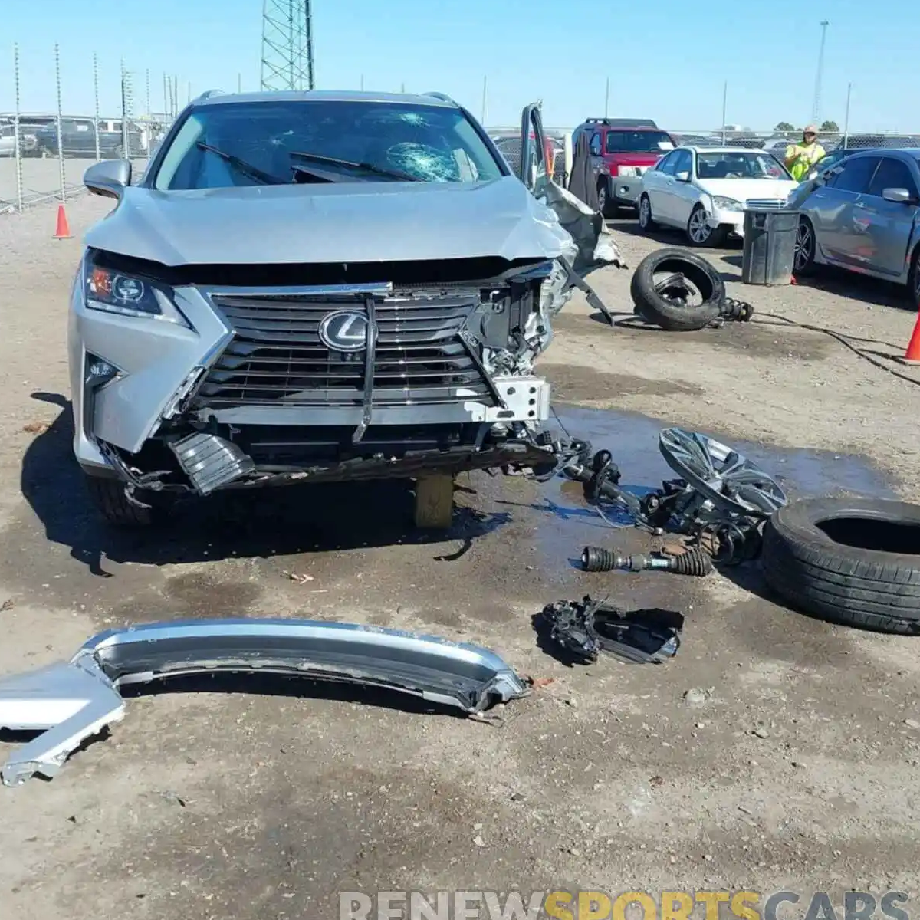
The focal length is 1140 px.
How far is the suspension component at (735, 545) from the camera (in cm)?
495.3
